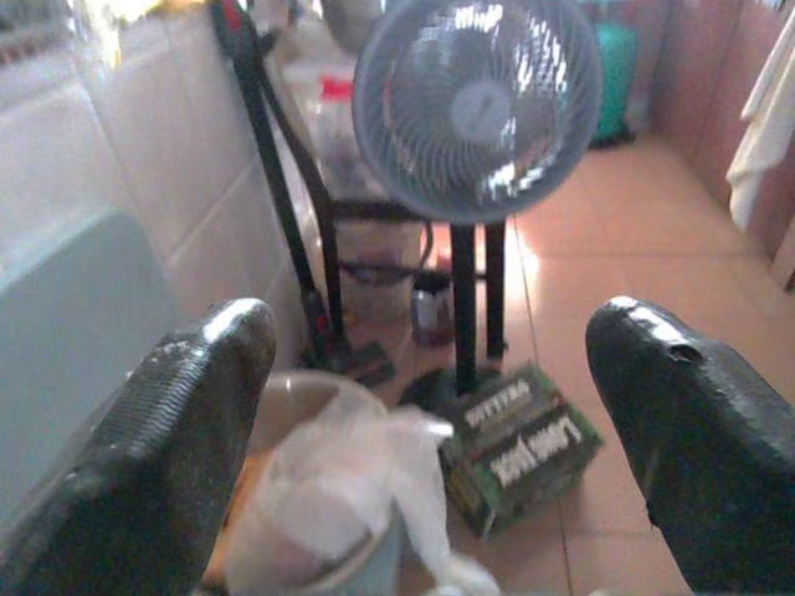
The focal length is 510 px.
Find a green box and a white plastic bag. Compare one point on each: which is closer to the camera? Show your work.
Green box: pixel (519, 446), depth ≈ 79.9 cm
White plastic bag: pixel (332, 481), depth ≈ 46.5 cm
Depths: 46.5 < 79.9
Answer: white plastic bag
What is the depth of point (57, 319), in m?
0.449
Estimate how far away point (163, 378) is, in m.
0.068
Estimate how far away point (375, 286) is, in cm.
113.8
